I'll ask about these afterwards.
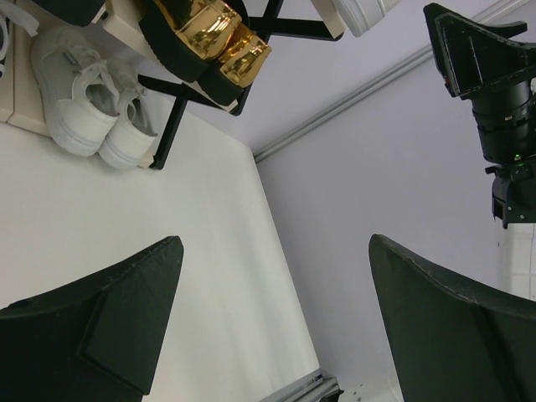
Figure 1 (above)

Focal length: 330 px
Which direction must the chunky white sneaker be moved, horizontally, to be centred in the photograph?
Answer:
Right
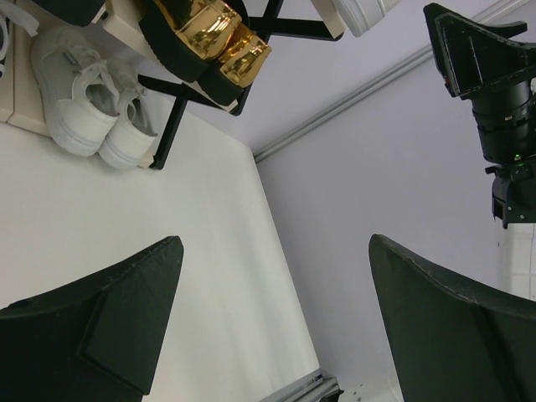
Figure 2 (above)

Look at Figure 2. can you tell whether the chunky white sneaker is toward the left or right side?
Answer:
Left
